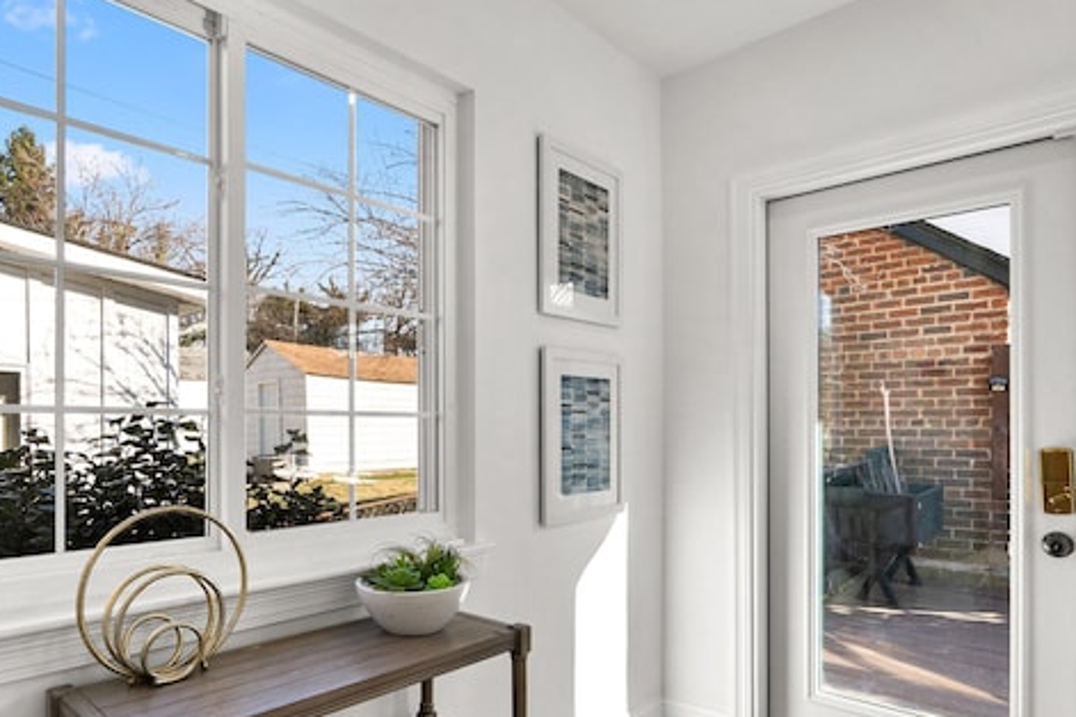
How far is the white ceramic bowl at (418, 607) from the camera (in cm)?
164.6
